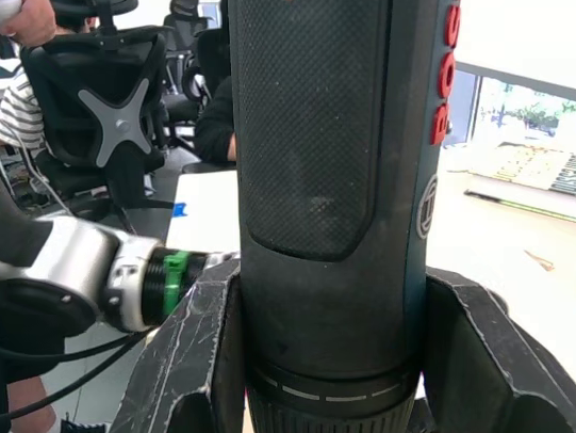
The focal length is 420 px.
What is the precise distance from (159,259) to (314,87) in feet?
0.840

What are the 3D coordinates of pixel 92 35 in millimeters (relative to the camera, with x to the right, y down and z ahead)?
(-516, -477, 1133)

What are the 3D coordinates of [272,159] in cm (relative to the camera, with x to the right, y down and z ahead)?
(-0.2, -0.9, 6.6)

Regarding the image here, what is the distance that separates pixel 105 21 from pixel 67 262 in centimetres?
107.8

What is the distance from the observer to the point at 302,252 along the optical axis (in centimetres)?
6.8

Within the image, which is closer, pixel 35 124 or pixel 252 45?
pixel 252 45

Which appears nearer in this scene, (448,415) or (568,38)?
(448,415)

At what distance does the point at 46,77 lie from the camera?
113.8cm

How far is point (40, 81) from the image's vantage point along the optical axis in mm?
1146

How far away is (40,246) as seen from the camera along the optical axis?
28.2 centimetres

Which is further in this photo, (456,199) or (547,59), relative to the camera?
(547,59)

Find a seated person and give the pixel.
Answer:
[25, 90]

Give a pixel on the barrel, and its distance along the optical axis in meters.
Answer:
[333,134], 0.061 meters

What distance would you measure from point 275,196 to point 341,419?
0.149 feet

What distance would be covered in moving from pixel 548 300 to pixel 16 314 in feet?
1.403

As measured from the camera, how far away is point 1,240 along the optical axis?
270mm

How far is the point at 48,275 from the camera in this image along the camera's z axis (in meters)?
0.267

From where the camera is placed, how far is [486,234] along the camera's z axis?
47.5 centimetres

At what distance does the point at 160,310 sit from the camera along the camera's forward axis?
285 millimetres
